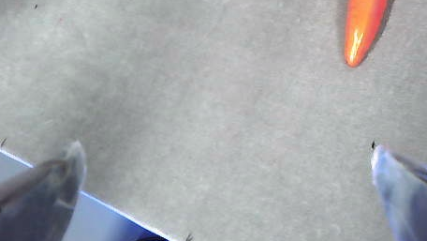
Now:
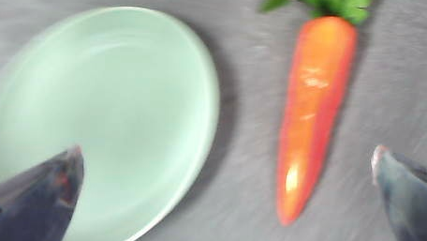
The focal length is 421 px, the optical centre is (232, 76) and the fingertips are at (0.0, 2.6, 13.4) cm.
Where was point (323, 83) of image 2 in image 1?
out of view
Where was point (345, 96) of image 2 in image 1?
out of view
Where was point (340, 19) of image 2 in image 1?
out of view
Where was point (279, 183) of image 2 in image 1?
[347, 36]
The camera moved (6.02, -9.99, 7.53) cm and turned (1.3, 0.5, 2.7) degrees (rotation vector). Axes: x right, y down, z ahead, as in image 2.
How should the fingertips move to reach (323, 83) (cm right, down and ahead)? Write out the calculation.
In image 1: out of view, so can't triangulate
Estimated depth ≈ 28.2 cm
Right of the camera = (x - centre x) × depth / focal length = (323 - 232) × 28.2 / 421 = 6.1 cm
Down from the camera = (y - centre y) × depth / focal length = (83 - 76) × 28.2 / 421 = 0.5 cm
Offset = (right, down, depth) - fingertips = (6.1, 0.5, 28.2) - (0.0, 2.6, 13.4) = (6.1, -2.1, 14.8) cm
Between the fingers? no
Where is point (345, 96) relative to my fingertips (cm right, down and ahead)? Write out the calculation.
In image 1: out of view, so can't triangulate
Estimated depth ≈ 30.7 cm
Right of the camera = (x - centre x) × depth / focal length = (345 - 232) × 30.7 / 421 = 8.2 cm
Down from the camera = (y - centre y) × depth / focal length = (96 - 76) × 30.7 / 421 = 1.5 cm
Offset = (right, down, depth) - fingertips = (8.2, 1.5, 30.7) - (0.0, 2.6, 13.4) = (8.2, -1.1, 17.3) cm
Between the fingers? no
